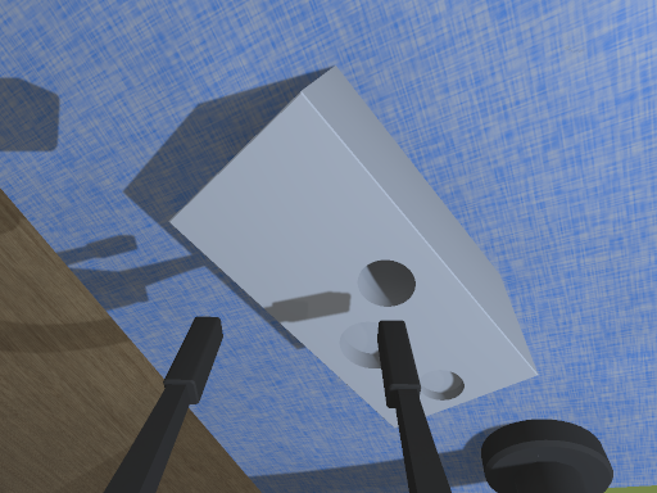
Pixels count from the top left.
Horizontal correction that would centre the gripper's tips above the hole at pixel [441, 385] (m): 0.08
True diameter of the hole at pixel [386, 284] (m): 0.02
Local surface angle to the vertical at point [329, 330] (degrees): 90
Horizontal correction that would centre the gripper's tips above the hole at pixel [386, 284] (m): 0.03
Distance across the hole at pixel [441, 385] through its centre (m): 0.02
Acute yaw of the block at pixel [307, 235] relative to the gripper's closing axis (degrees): 47
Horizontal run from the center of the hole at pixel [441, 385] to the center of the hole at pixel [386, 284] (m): 0.06
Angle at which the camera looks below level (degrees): 58
